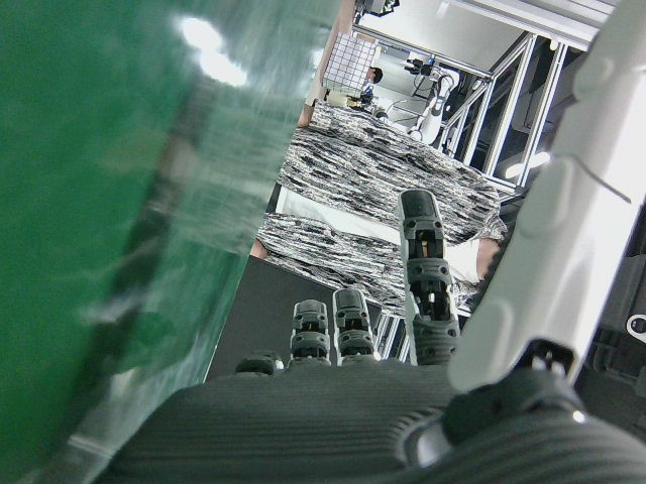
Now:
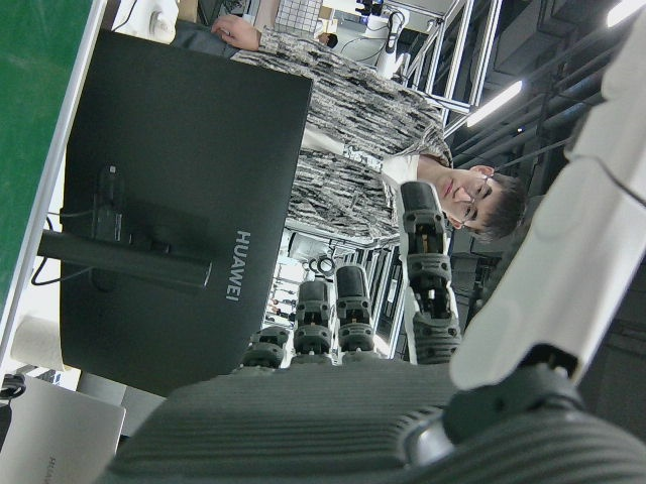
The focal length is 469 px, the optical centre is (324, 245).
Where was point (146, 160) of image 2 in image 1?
hidden
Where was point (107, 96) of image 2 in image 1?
hidden
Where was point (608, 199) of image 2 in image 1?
moved
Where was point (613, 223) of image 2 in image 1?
moved
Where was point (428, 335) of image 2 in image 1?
on the gripper
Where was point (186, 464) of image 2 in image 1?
on the gripper
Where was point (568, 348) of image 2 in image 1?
on the gripper
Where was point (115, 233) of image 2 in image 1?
hidden
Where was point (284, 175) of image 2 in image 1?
hidden
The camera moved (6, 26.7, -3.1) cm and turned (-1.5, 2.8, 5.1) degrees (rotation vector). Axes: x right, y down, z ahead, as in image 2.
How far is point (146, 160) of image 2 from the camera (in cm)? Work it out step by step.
In image 1: hidden, so can't triangulate
Depth ≈ 63.6 cm
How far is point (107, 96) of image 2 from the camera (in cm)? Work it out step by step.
In image 1: hidden, so can't triangulate
Depth ≈ 62.0 cm
